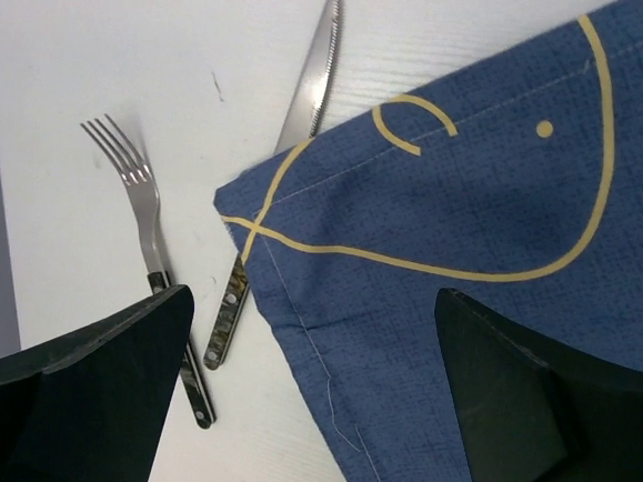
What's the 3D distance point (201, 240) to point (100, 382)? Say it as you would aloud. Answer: Eighteen centimetres
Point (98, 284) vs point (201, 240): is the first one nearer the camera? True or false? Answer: False
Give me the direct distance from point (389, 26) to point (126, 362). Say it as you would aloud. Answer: Eighteen centimetres
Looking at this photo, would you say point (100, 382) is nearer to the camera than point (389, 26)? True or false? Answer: True
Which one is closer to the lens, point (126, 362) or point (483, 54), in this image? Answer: Point (126, 362)
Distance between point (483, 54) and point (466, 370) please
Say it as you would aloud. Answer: Fourteen centimetres
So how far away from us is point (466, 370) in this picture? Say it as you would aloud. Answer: Twelve centimetres
